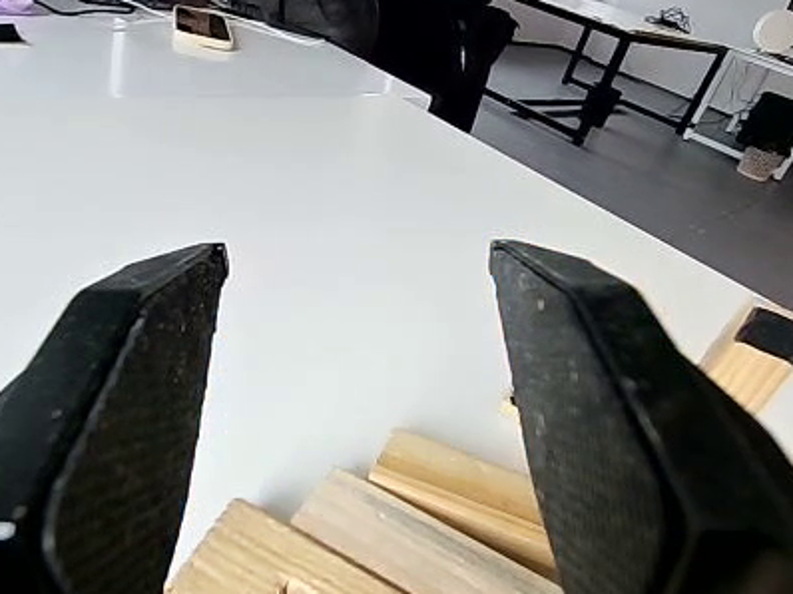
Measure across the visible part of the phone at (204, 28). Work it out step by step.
Actual size ~ 8.0 cm
Edge pixels: (176, 24), (231, 33)
Size in the image = sqrt((231 - 176)**2 + (33 - 24)**2) = 56 px
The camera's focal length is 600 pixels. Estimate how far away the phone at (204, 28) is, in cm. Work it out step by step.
Distance = focal length * actual size / size in the image = 600 * 8.0 / 56 = 85.7 cm
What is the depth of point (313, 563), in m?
0.215
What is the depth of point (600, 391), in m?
0.063
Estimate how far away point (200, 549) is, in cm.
20.8
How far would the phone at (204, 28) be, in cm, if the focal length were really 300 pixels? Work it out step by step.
Distance = focal length * actual size / size in the image = 300 * 8.0 / 56 = 42.9 cm
